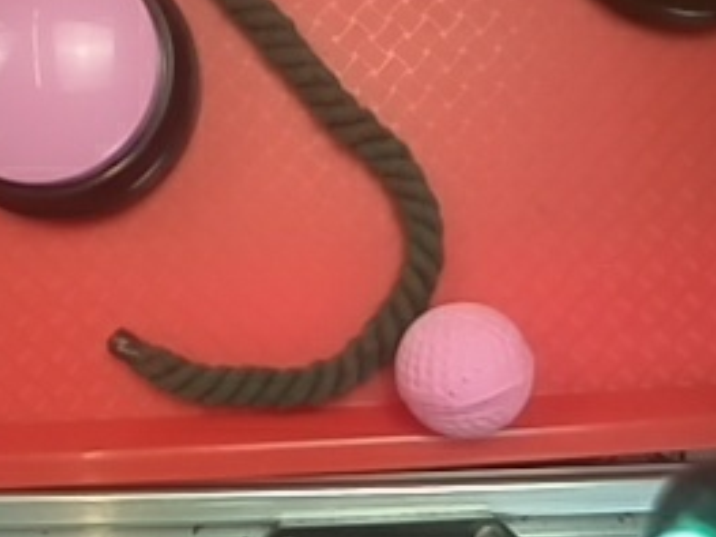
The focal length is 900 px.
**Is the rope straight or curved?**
Curved

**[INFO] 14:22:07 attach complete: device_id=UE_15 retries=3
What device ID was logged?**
The device ID is UE_15.

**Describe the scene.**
A thick, dark twisted rope curves across a red textured surface, with a pink dimpled ball resting beside it near a raised red edge. A glossy pink dome with a black rim sits at the upper left. Part of a metallic frame runs along the bottom.

**The pink button at column 44, row 66: less than 12 cm from camera?**
No

**How much distance lies between the pink button at column 44, row 66 and the small dimpled pink ball at column 469, row 369, point to point in centimetres?**
15.0

**Let me know the depth of the small dimpled pink ball at column 469, row 369. [centimetres]**
26.3

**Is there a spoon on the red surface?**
No, there is no spoon on the red surface.

**How far is the point at column 300, row 527 from me, looking through this camera in centimetres?**
26.8

